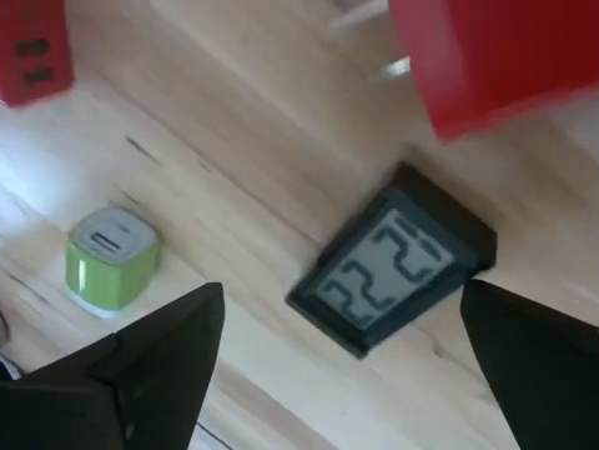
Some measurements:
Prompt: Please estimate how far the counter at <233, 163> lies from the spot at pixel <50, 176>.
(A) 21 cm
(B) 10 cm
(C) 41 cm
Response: (B) 10 cm

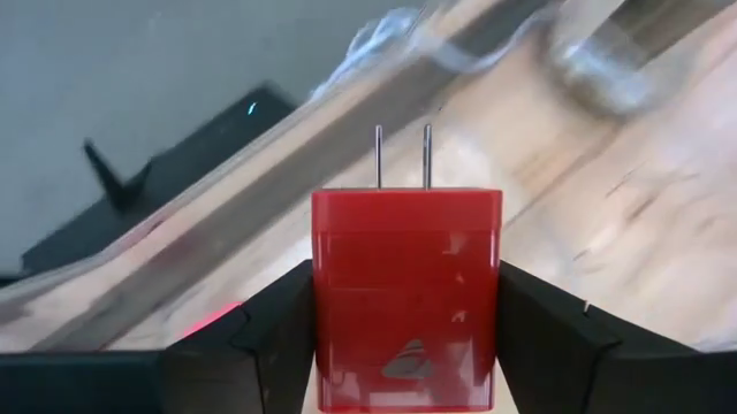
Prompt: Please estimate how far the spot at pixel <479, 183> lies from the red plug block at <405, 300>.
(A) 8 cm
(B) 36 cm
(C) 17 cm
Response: (C) 17 cm

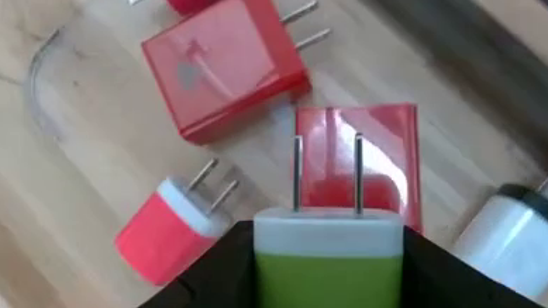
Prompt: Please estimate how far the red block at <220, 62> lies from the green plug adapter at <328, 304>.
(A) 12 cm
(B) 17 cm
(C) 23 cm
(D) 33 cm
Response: (A) 12 cm

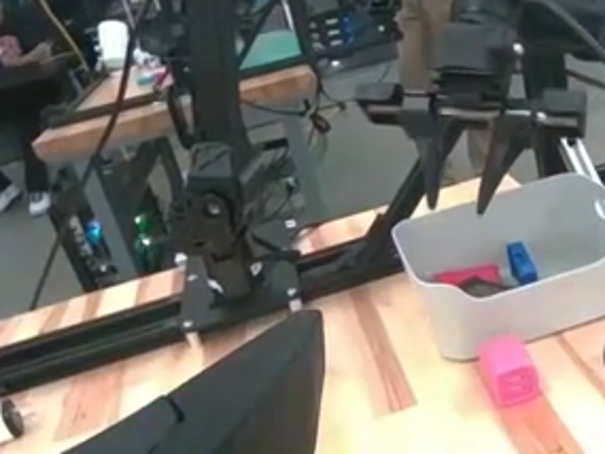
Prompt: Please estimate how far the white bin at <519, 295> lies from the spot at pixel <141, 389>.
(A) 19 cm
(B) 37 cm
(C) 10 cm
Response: (B) 37 cm

